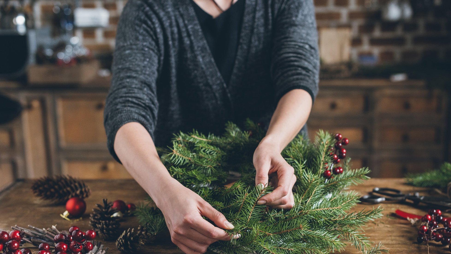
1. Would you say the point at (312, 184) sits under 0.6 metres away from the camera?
no
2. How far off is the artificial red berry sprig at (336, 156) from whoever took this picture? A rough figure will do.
around 0.96 metres
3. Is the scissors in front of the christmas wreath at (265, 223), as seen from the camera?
no
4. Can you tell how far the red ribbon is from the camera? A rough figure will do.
around 1.00 metres
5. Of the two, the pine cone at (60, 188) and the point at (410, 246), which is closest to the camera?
the point at (410, 246)
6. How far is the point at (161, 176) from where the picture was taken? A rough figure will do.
around 0.88 metres
